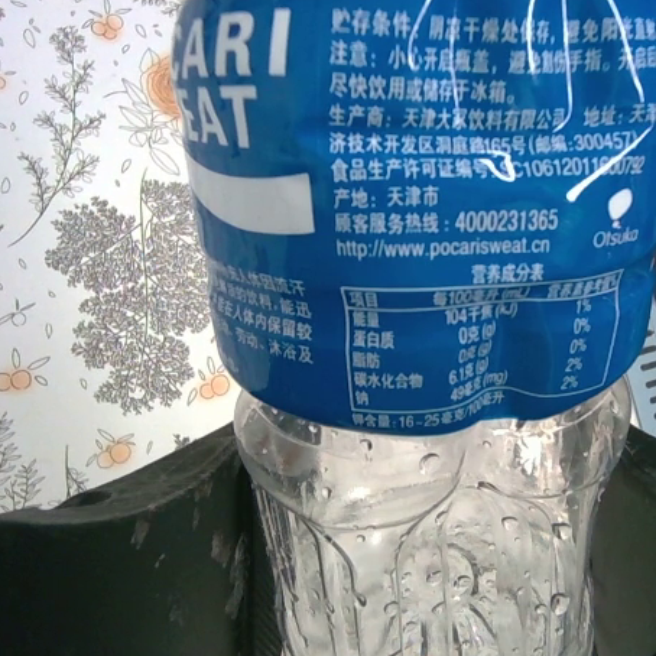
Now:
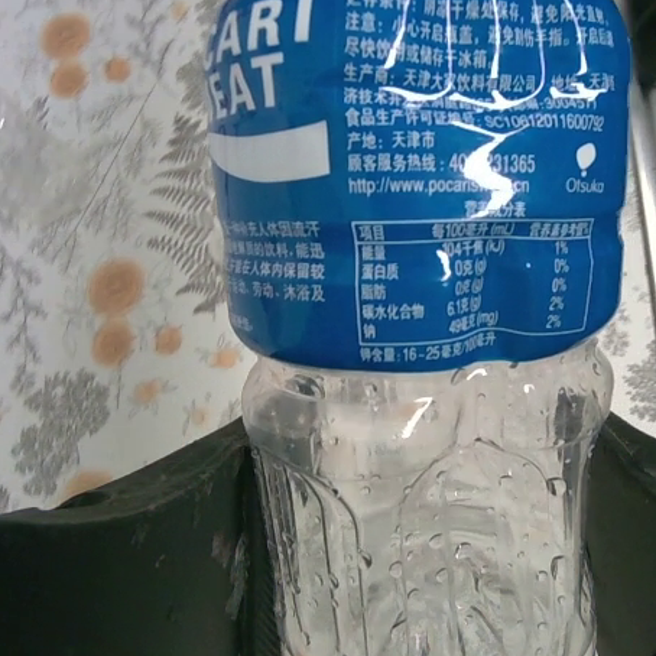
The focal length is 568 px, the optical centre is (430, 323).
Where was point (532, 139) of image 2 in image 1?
moved
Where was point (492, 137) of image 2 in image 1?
moved
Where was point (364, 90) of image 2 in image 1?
moved
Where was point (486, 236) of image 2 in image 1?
moved
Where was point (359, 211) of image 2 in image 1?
moved
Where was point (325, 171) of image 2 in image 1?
moved
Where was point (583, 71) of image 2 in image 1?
moved
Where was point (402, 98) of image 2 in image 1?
moved
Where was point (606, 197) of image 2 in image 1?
moved
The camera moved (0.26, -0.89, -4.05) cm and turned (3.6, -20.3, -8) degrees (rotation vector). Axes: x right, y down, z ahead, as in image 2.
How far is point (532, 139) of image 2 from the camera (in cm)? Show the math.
Same point in image 1: it moved, so can't triangulate
Estimated depth: about 7.2 cm
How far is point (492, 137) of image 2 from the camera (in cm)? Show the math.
Same point in image 1: it moved, so can't triangulate
Estimated depth: about 7.0 cm
